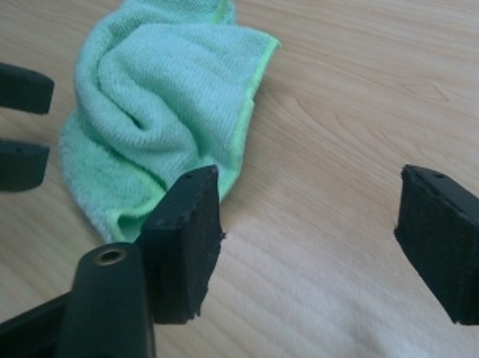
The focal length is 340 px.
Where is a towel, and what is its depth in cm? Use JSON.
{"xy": [172, 64], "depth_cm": 17.6}
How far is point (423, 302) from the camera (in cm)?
14.4
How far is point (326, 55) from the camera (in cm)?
26.3
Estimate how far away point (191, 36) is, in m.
0.20
